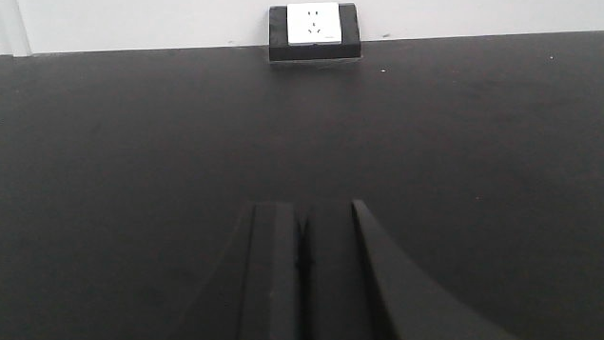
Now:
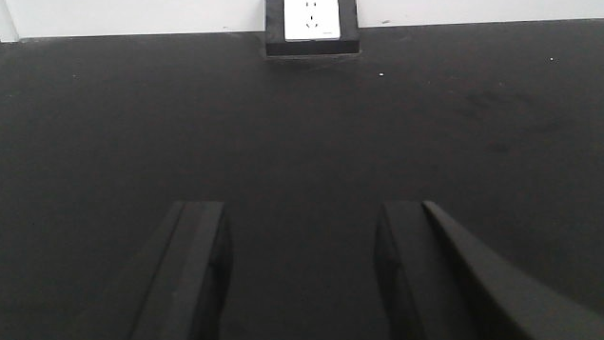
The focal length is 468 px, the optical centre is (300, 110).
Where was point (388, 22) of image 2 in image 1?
[388, 36]
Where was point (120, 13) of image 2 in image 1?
[130, 28]
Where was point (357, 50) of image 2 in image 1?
[358, 55]
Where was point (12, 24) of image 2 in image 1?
[26, 38]
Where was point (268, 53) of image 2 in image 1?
[272, 59]
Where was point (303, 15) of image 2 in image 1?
[306, 22]
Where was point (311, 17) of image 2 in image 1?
[313, 24]
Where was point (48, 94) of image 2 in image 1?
[54, 90]
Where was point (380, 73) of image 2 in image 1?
[382, 70]
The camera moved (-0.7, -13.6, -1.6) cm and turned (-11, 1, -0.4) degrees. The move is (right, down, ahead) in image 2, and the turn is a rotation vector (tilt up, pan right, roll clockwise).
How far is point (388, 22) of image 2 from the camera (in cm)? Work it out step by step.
Match in image 1: (388, 36)
Lens distortion: small
Without the rotation = (388, 36) rotated by (11, -1, 0.4) degrees = (385, -59)
Disparity in y = -59 - 22 = -81 px
Pixels from centre = -59 - 110 = -169 px
Depth = (focal length * move down - pixels from centre * move ahead) / disparity = (468 * (-13.6) - (-169) * (-1.6)) / (-81) = (-6364.8 - 270.4) / (-81) = -6635.2 / (-81) = 81.9 cm
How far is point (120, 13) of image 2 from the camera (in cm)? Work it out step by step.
Match in image 1: (130, 28)
Lens distortion: small
Without the rotation = (130, 28) rotated by (11, -1, 0.4) degrees = (112, -71)
Disparity in y = -71 - 13 = -84 px
Pixels from centre = -71 - 110 = -181 px
Depth = (focal length * move down - pixels from centre * move ahead) / disparity = (468 * (-13.6) - (-181) * (-1.6)) / (-84) = (-6364.8 - 289.6) / (-84) = -6654.4 / (-84) = 79.2 cm
